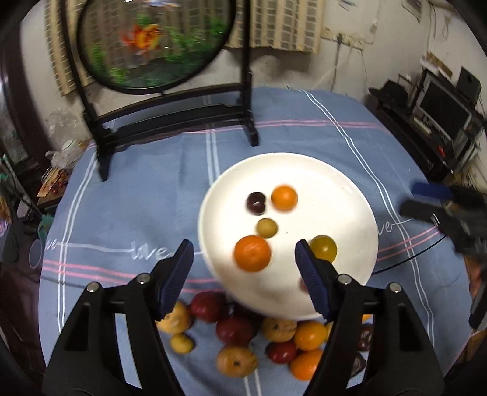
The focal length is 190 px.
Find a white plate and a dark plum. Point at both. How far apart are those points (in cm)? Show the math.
White plate: at (320, 183), depth ≈ 29.7 cm
Dark plum: at (256, 203), depth ≈ 25.6 cm
Offset in the image plane ≈ 11.6 cm
Depth offset = 29.7 - 25.6 = 4.1 cm
Distance = √(offset in the image plane² + depth offset²) = √(11.6² + 4.1²) = 12.3 cm
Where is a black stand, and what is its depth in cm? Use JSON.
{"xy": [170, 122], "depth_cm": 35.9}
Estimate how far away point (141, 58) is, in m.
0.232
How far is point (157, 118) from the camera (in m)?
0.345
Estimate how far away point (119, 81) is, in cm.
24.7
